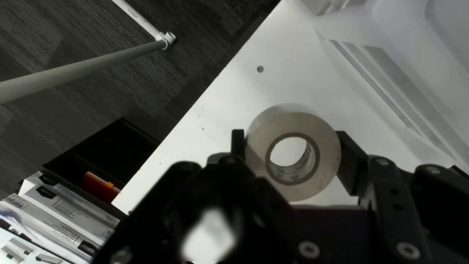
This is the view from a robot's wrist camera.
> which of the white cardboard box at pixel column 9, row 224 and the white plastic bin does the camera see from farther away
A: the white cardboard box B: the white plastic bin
A
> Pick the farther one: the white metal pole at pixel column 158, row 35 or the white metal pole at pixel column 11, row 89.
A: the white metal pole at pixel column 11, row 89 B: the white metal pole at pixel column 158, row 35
B
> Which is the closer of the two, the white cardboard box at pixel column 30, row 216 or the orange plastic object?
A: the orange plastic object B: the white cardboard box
B
